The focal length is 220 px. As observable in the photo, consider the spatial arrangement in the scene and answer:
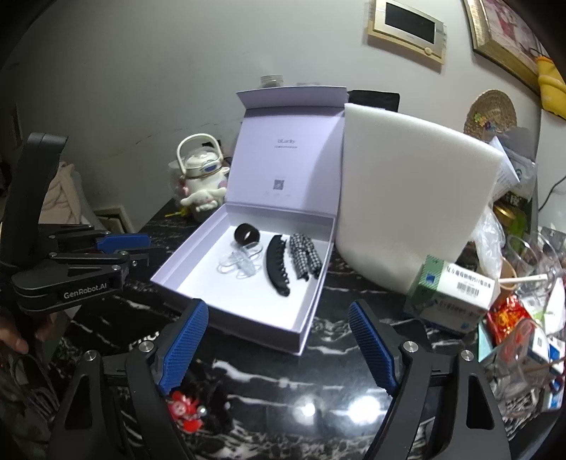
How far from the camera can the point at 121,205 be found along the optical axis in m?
0.84

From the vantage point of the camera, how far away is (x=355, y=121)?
0.834 ft

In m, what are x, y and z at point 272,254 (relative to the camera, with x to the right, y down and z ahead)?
(-0.011, 0.020, 0.354)

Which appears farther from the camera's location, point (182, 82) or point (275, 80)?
point (182, 82)

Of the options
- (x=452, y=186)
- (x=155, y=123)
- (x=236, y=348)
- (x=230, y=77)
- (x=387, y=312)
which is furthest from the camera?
(x=155, y=123)

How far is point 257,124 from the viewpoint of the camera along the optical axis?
0.41 m

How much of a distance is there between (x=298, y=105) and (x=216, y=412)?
52.4 centimetres

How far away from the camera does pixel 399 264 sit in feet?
0.90

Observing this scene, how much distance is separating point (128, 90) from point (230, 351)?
0.89 m

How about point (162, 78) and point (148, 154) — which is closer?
point (162, 78)

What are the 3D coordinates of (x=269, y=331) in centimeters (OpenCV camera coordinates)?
(-1.1, 9.7, 22.3)

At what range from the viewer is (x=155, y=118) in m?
0.57

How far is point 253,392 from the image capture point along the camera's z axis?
20.3 centimetres

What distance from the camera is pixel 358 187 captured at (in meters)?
0.30

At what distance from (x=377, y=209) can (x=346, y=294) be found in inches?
5.14

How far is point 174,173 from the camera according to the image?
0.46 metres

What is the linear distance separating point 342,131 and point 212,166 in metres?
0.25
